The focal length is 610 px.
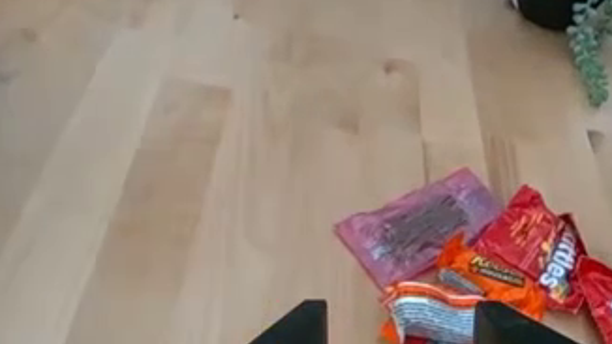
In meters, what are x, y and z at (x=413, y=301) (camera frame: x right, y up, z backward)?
(0.056, -0.068, -0.310)

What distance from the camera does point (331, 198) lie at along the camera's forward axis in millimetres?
388

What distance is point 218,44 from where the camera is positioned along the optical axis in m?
0.484

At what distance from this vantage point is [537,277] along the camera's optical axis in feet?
1.174

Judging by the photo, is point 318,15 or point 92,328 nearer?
point 92,328

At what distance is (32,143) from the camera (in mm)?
382

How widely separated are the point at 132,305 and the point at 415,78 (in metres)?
0.292

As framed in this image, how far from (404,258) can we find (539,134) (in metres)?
0.185

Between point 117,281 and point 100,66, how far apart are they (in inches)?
7.17

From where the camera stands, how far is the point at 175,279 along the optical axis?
12.96 inches

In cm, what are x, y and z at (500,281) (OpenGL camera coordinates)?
(11.1, -6.2, -33.7)

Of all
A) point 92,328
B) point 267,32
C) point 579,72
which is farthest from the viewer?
point 579,72

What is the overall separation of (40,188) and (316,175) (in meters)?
0.163

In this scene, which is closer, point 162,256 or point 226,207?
point 162,256

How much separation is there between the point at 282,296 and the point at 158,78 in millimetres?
196

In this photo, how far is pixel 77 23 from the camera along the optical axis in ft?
1.554

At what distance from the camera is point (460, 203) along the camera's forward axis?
39.9cm

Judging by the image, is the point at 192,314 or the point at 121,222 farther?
the point at 121,222

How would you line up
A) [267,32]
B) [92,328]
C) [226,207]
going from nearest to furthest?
[92,328], [226,207], [267,32]

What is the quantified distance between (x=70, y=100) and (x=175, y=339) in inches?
7.50

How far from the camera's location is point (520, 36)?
22.40 inches

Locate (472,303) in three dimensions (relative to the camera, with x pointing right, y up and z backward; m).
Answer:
(0.092, -0.072, -0.325)

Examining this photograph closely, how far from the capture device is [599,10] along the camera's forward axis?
0.548 m
